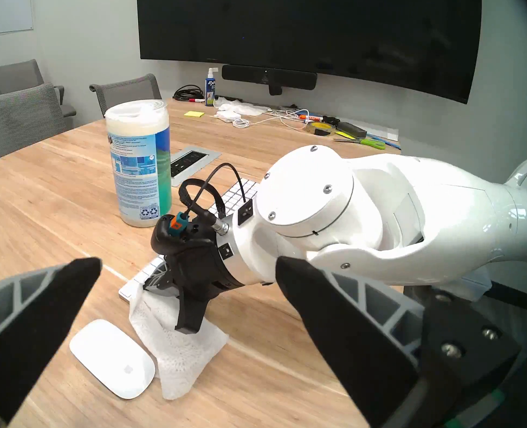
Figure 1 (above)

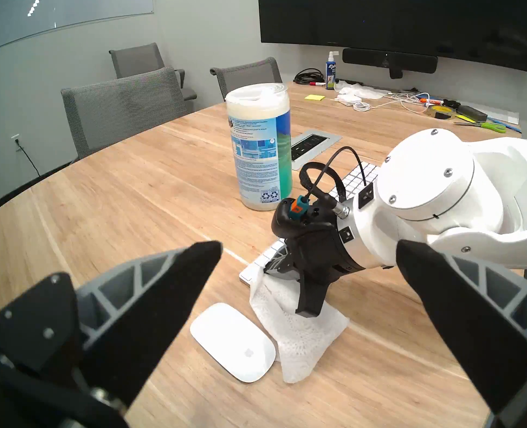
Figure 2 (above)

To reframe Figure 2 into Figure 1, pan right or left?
Right.
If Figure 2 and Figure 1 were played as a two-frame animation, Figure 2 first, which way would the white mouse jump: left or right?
Left.
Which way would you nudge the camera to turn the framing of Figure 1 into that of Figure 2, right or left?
Left.
